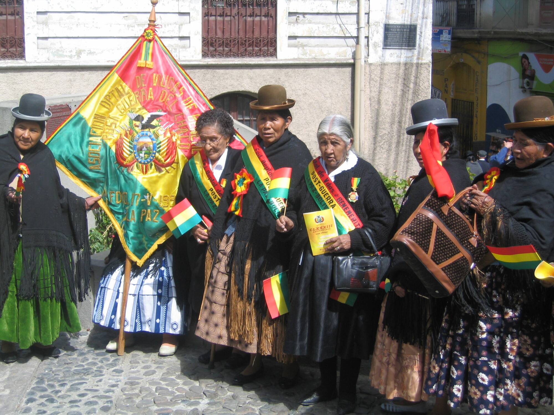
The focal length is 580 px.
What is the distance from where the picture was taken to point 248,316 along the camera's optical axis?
3.99 metres

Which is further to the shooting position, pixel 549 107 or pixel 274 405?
pixel 274 405

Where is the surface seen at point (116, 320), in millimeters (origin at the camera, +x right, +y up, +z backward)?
(-1305, -920, -4699)

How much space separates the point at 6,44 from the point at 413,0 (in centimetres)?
688

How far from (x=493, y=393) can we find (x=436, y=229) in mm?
939

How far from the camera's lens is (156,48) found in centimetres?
480

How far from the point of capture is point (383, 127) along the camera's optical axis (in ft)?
34.4

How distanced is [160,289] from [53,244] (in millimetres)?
898

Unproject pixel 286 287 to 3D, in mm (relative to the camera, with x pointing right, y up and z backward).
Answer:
(65, -544, -3945)

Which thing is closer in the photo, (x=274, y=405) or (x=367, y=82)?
(x=274, y=405)

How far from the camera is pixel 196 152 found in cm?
467

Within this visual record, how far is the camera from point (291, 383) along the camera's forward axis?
414cm

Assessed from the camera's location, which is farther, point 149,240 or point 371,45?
point 371,45

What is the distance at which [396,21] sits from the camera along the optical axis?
10.0 m

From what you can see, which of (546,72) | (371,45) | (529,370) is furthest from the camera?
(546,72)

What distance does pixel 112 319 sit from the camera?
4715mm

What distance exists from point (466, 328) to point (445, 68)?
20251mm

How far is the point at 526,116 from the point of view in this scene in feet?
9.89

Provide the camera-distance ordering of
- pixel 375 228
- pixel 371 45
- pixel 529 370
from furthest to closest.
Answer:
pixel 371 45 > pixel 375 228 > pixel 529 370

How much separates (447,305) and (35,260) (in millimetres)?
2954

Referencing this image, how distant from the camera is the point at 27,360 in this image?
4.52 metres

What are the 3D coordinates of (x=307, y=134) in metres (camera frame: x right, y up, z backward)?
(0.54, 1.30, -10.35)

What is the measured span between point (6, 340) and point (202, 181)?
74.8 inches
